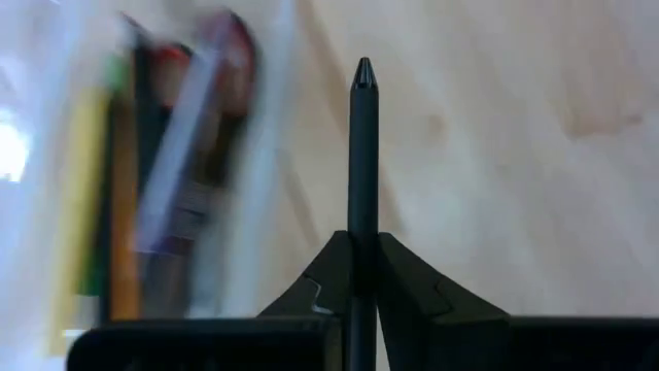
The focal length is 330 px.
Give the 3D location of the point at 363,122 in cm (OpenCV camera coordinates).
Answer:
(1.0, -2.1, 10.6)

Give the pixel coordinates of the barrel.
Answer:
[362, 221]

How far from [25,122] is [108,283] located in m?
0.116

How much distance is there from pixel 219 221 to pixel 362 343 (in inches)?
4.11

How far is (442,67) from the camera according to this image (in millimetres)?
164

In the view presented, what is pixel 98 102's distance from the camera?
18.7cm

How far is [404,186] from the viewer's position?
15.7 cm

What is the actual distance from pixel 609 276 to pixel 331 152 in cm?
13.1

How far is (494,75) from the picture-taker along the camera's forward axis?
0.521 ft

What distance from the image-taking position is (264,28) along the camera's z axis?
18.3cm

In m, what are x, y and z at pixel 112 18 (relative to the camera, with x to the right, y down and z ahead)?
(-0.134, -0.104, 0.201)

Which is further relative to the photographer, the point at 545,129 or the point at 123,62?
the point at 123,62

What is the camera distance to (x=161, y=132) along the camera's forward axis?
180 mm

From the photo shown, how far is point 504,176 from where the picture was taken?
0.151 m

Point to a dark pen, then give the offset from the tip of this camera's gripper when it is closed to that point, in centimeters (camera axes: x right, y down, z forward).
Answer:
(362,145), offset (-0.1, -3.3, -0.5)

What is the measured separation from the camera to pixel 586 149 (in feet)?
0.482

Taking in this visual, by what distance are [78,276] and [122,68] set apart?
11.7cm

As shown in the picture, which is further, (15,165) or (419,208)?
(15,165)

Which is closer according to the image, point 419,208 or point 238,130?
point 419,208
